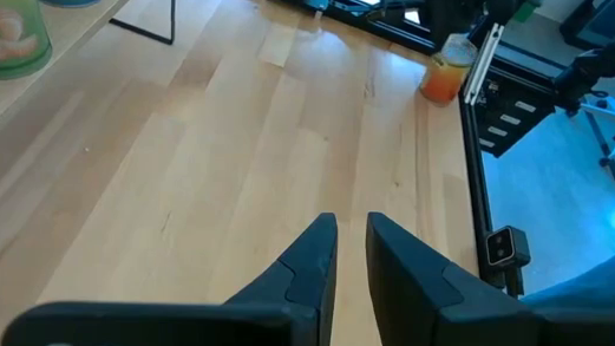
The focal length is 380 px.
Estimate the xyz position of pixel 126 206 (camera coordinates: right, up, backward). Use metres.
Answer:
(-0.196, -0.036, -0.416)

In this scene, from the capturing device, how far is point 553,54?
305.3cm

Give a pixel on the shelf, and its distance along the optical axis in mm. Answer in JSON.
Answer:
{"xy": [69, 31], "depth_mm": 336}

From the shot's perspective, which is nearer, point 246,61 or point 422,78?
point 246,61

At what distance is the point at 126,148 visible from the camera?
456 mm

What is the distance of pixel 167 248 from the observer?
40.4 centimetres

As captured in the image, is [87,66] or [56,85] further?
[87,66]

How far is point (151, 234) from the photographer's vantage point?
409mm

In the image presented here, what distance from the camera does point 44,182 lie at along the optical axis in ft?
1.328

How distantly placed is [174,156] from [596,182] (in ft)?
8.204

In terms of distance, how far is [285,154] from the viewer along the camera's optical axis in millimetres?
521

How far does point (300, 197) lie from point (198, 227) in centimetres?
13.1

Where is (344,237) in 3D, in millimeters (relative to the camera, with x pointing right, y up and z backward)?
(45, -80, -475)

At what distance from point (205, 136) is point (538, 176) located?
2064mm

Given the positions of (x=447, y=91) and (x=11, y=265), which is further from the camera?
(x=447, y=91)

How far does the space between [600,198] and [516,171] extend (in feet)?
1.799

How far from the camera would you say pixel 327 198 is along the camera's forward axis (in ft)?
1.644

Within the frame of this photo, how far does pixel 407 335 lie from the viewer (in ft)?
0.237
